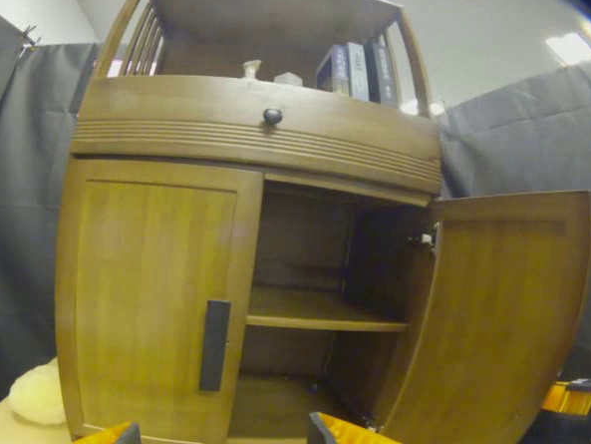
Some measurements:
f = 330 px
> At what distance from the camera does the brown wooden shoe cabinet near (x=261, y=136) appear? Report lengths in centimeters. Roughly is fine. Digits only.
33
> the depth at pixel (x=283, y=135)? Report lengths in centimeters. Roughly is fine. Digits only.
34
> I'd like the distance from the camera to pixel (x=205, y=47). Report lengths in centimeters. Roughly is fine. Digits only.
62
